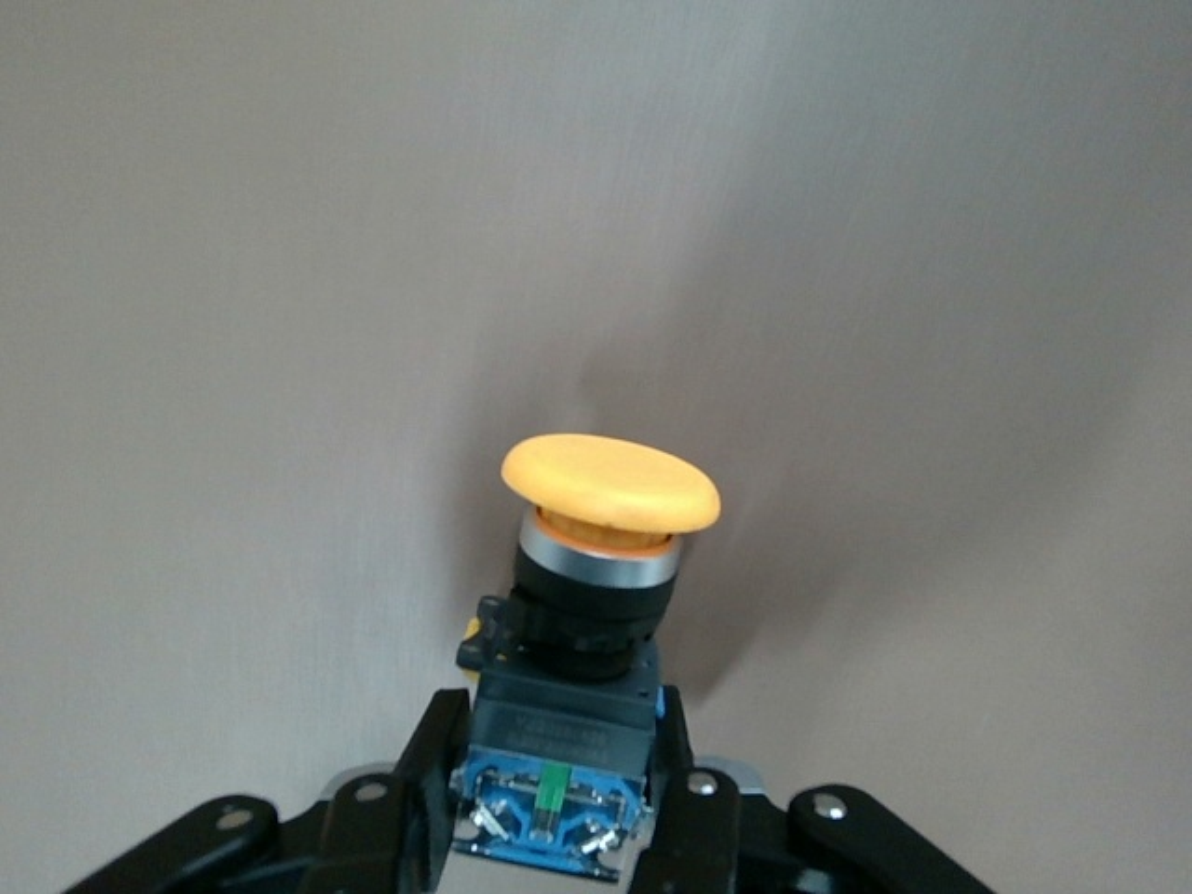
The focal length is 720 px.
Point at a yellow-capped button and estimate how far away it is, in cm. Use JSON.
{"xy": [589, 483], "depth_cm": 11.9}
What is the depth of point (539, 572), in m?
0.124
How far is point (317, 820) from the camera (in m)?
0.118
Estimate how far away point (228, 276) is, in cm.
15.7
